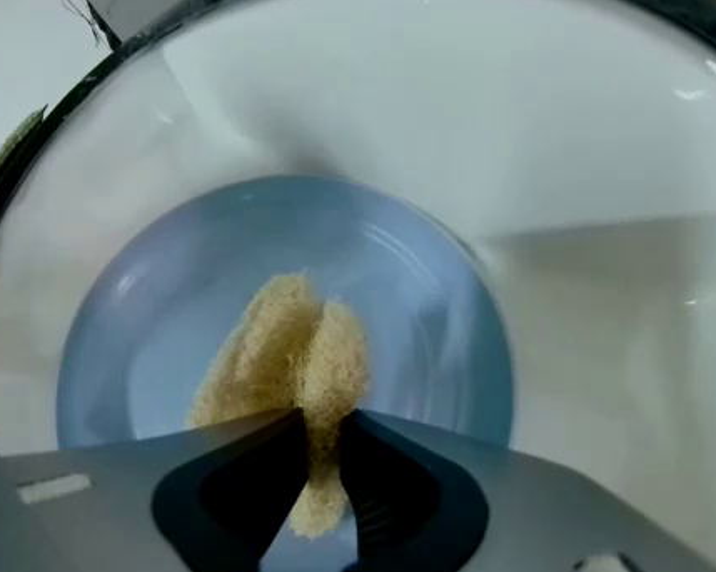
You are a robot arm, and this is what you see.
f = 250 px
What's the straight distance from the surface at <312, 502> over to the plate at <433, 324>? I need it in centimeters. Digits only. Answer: 11.1
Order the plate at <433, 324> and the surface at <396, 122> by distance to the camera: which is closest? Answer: surface at <396, 122>
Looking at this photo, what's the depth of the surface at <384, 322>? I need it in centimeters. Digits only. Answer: 14.7
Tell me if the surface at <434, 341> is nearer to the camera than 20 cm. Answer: Yes
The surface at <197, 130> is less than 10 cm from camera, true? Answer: No
